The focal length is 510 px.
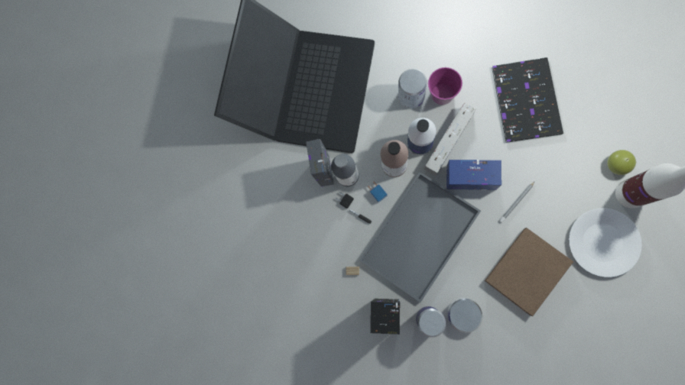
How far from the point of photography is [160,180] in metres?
1.459

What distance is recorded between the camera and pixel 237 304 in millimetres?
1375

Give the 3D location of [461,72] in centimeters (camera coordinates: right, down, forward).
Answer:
(33.3, -33.7, 141.9)

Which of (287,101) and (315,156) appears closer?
(315,156)

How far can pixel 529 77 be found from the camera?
1383 mm

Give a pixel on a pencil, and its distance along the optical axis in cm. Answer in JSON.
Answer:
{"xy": [516, 202], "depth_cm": 133.3}

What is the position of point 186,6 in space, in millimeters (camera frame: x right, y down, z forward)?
(-474, -568, 1546)

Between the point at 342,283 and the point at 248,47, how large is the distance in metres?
0.677

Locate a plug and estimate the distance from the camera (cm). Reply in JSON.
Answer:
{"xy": [345, 200], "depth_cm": 137.7}

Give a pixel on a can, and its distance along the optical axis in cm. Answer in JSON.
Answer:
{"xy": [412, 88], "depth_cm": 131.1}

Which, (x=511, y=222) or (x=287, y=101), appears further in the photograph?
(x=287, y=101)

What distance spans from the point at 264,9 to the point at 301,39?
0.141 m

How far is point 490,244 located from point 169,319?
890mm

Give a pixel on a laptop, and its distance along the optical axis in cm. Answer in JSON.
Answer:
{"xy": [293, 81], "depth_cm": 145.4}

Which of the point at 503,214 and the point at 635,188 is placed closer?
the point at 635,188

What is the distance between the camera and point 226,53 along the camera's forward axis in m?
1.505

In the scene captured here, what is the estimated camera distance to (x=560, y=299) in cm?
129.0

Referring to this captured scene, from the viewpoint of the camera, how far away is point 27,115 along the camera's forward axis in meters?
1.541

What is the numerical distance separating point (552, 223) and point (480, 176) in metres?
0.233

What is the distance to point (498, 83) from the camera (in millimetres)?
1389

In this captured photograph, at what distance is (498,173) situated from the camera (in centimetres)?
128.7
